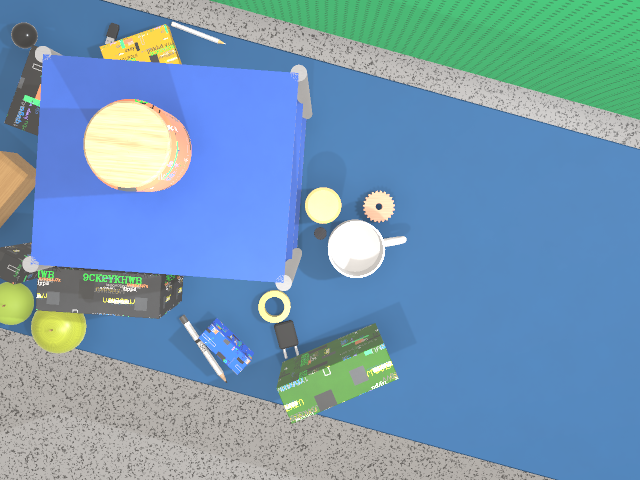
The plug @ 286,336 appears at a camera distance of 5.1 feet.
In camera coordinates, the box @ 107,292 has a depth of 4.4 feet.
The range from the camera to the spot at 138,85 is 3.4 feet.
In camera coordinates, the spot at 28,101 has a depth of 4.8 feet.
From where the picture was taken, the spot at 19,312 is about 4.9 feet away.
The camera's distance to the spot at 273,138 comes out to 3.4 feet.
